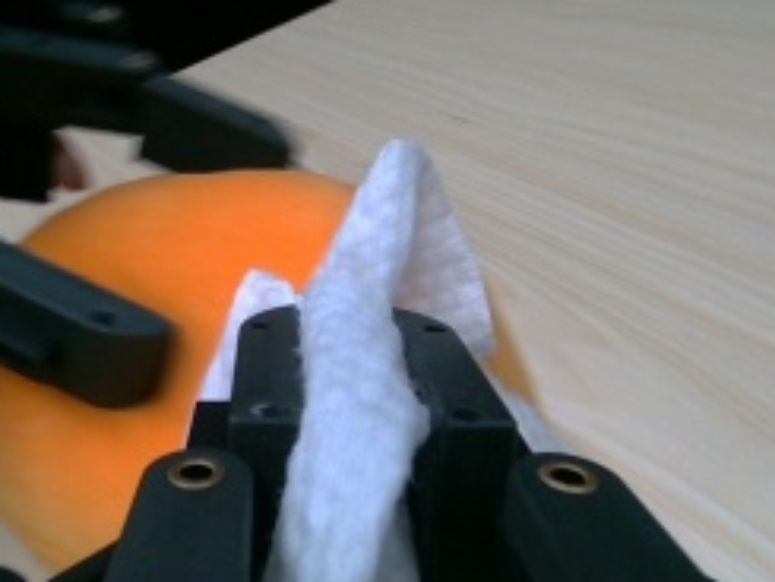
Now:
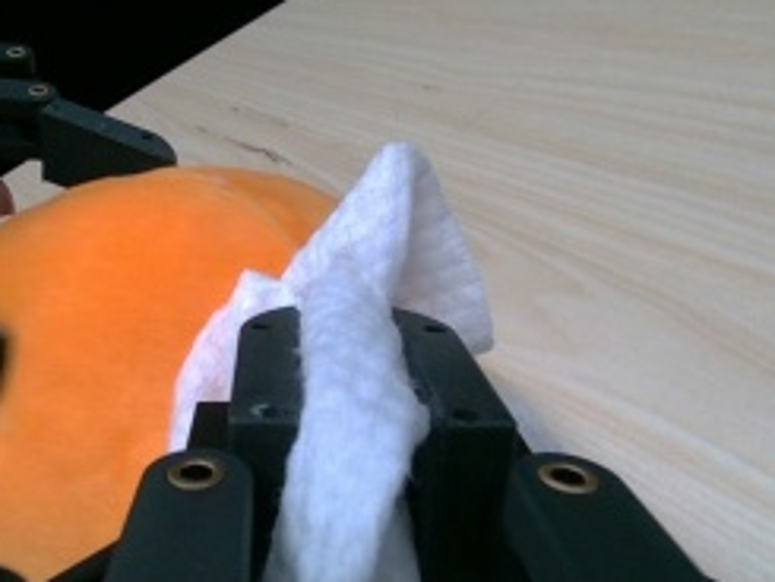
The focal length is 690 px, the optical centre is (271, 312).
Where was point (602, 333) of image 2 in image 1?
[623, 387]
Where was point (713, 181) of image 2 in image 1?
[734, 254]
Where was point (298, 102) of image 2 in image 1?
[328, 116]
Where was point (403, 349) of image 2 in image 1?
on the gripper
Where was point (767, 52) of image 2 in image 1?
out of view
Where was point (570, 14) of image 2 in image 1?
[603, 68]
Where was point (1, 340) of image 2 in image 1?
moved
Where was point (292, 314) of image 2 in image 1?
moved
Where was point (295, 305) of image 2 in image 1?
moved
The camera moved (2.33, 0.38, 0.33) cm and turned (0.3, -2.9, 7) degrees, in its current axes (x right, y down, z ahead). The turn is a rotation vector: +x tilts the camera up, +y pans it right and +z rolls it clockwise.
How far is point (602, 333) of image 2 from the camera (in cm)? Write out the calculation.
Match in image 1: (623, 387)
Lens distortion: small
With the camera's turn undone = (623, 387) rotated by (-0.3, 2.9, -7) degrees = (675, 346)
Parallax in x = 675 − 602 = 73 px
Pixels from centre = 675 − 271 = 404 px
Depth = (focal length × move right − pixels from centre × move ahead) ÷ parallax = (690 × 2.33 − 404 × 0.33) ÷ 73 = (1607.7 − 133.32) ÷ 73 = 1474.38 ÷ 73 = 20.2 cm
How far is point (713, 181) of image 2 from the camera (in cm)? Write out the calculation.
Match in image 1: (734, 254)
Lens distortion: small
With the camera's turn undone = (734, 254) rotated by (-0.3, 2.9, -7) degrees = (775, 195)
Parallax in x = 775 − 713 = 62 px
Pixels from centre = 775 − 271 = 504 px
Depth = (focal length × move right − pixels from centre × move ahead) ÷ parallax = (690 × 2.33 − 504 × 0.33) ÷ 62 = (1607.7 − 166.32) ÷ 62 = 1441.38 ÷ 62 = 23.2 cm
